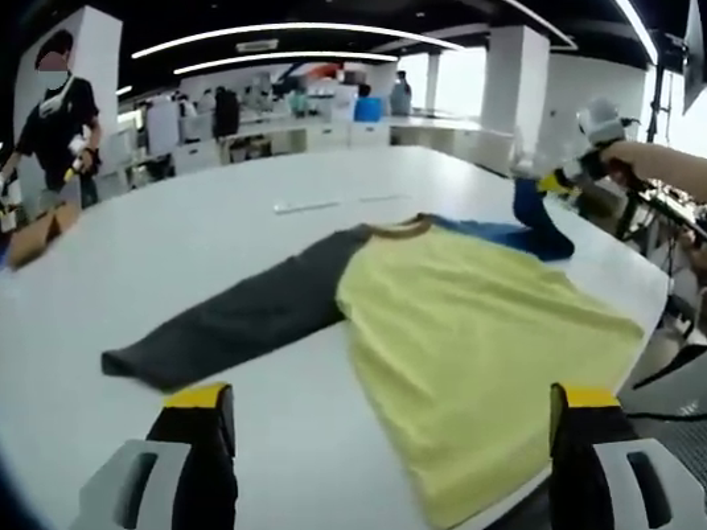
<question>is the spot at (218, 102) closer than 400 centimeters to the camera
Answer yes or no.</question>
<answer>Yes</answer>
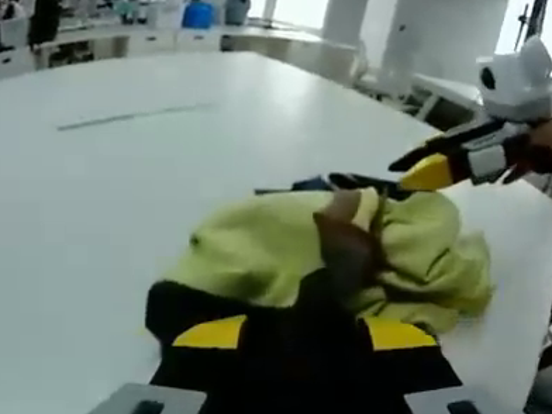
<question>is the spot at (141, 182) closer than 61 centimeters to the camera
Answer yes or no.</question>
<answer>Yes</answer>
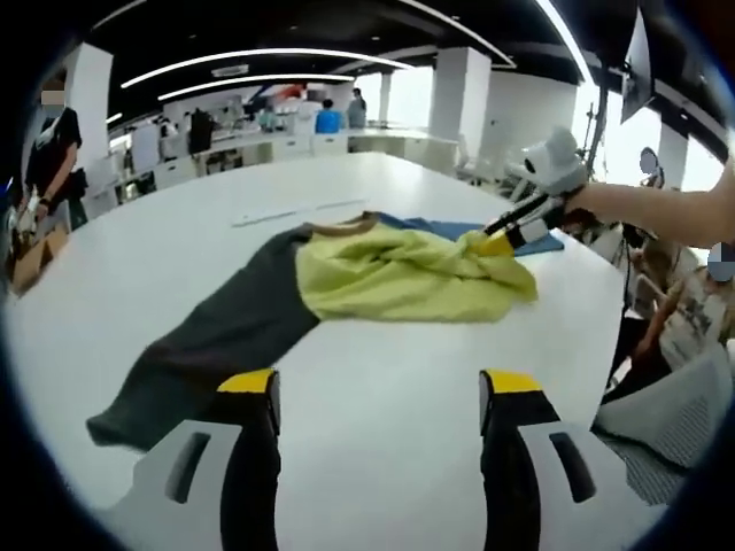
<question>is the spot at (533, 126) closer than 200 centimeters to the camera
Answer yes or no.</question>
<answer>No</answer>
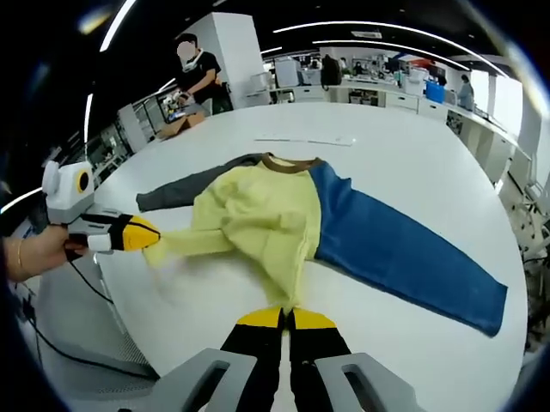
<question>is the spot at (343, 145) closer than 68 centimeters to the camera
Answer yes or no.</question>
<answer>Yes</answer>
